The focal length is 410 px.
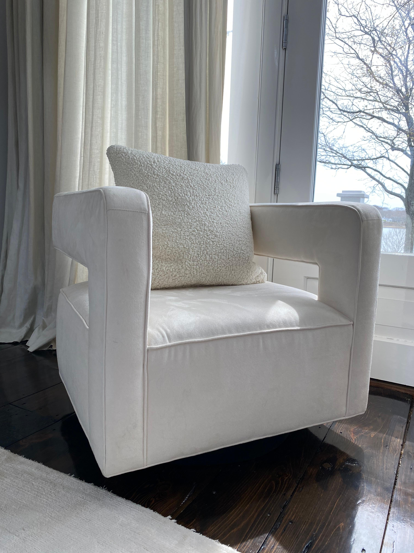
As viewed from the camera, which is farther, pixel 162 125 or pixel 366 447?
pixel 162 125

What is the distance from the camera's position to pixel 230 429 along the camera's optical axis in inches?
37.0

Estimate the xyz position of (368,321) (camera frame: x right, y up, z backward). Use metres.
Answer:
(0.42, -0.12, -1.08)

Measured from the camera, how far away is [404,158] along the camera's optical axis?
62.9 inches

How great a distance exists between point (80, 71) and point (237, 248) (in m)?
1.18

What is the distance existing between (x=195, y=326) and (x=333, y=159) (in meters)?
1.19

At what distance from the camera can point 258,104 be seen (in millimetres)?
1898

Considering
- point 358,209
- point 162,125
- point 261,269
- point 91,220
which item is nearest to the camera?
point 91,220

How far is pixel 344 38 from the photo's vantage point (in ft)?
5.51

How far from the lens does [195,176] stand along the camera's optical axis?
1290mm

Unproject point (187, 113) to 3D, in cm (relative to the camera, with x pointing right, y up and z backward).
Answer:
(-9, 72, -181)

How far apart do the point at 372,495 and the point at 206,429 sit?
0.42 m

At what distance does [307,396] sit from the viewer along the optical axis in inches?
40.5

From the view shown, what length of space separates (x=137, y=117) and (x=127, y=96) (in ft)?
0.44

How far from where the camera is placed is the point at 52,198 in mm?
1946

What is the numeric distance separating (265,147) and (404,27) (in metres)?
0.68

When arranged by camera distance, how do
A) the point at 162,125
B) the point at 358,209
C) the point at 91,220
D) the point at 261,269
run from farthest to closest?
the point at 162,125, the point at 261,269, the point at 358,209, the point at 91,220

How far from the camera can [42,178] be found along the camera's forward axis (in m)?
2.03

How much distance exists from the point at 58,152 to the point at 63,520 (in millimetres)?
1549

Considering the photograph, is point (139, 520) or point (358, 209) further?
point (358, 209)

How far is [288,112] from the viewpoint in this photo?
5.98 ft

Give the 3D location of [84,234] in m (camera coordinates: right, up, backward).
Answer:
(-0.26, 0.09, -0.88)

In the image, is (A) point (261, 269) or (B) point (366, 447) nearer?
(B) point (366, 447)
